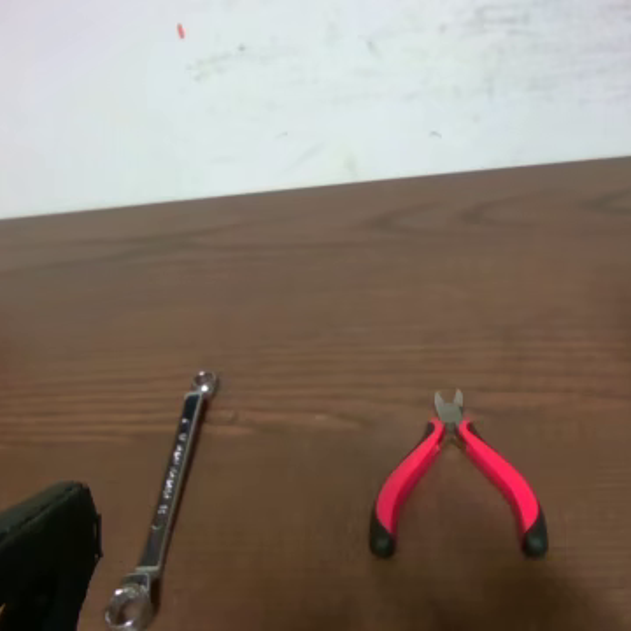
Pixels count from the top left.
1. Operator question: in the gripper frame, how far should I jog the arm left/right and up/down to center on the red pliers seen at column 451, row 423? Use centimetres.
Right 4.1 centimetres, down 11.6 centimetres.
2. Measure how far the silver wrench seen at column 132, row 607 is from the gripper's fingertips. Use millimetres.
About 210 millimetres.
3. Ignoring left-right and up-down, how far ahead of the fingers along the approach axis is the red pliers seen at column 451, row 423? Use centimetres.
About 18.2 centimetres.
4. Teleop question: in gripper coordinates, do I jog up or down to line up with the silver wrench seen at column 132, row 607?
Down.
